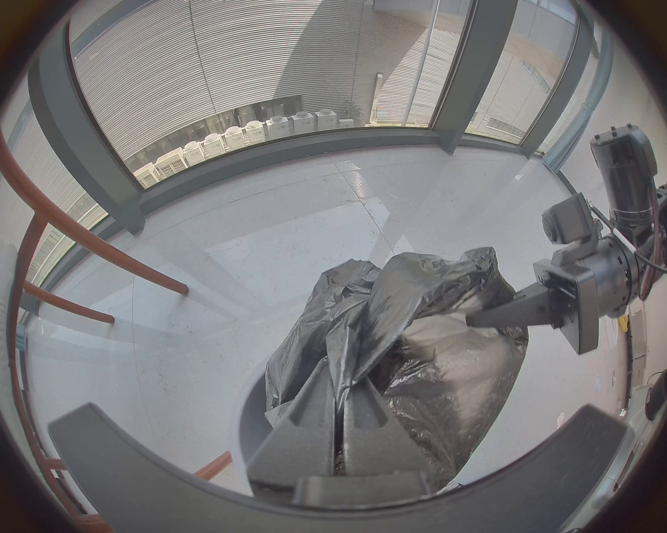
estimated depth of the spot at [272, 245] (centimetres): 45.3
estimated depth of the spot at [200, 236] (centimetres): 45.2
estimated depth of the spot at [495, 238] (centimetres): 53.3
estimated depth of the spot at [425, 248] (centimetres): 48.5
estimated depth of the spot at [439, 155] (centimetres): 71.5
estimated depth of the spot at [348, 104] (centimetres): 54.0
the spot at [423, 114] distance to camera (centimetres): 65.9
true distance the spot at [439, 155] to the spot at [272, 245] (centimetres): 87.7
